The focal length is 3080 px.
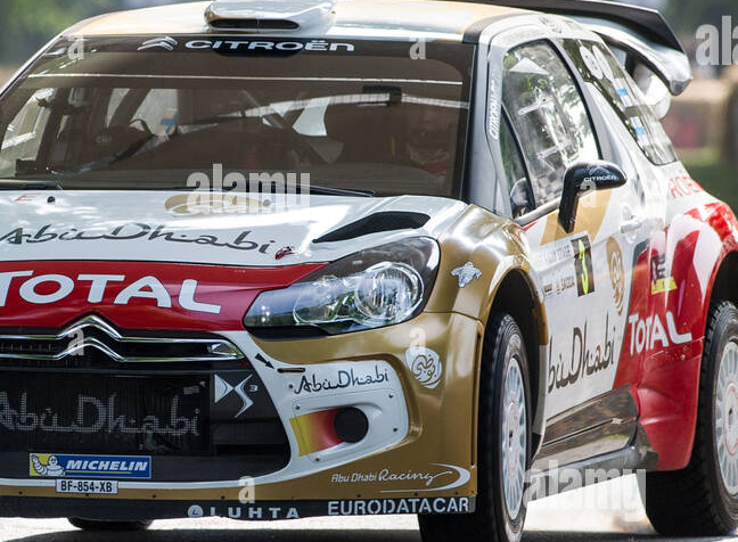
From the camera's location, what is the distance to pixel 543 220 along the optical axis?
366 inches

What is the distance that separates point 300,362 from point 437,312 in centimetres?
41

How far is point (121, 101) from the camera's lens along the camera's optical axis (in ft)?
31.4

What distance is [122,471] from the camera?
8.34 metres

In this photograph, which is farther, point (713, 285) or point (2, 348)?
point (713, 285)

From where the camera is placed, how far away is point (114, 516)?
841 cm

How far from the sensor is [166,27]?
9.75 m

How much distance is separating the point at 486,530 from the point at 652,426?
1.49 metres

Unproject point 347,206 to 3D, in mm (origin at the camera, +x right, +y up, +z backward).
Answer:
(-60, 183, -8800)

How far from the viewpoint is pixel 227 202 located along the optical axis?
349 inches

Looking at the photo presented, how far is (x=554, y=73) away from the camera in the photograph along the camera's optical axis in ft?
33.1

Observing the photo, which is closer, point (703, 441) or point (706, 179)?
point (703, 441)

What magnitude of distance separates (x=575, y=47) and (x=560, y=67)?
312mm

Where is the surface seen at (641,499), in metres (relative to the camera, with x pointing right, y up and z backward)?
(1.06, -0.89, -12.08)

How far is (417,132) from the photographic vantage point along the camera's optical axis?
30.6 ft

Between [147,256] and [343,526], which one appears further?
[343,526]

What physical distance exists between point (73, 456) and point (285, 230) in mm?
864

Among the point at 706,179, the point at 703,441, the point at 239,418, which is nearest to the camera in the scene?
the point at 239,418

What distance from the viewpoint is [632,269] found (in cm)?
999

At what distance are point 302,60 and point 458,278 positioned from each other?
1331 mm

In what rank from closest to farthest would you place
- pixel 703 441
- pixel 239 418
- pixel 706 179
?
pixel 239 418
pixel 703 441
pixel 706 179

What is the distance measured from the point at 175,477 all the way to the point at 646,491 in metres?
2.61

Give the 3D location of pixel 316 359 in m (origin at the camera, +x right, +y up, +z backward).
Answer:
(-0.14, -0.24, -8.31)
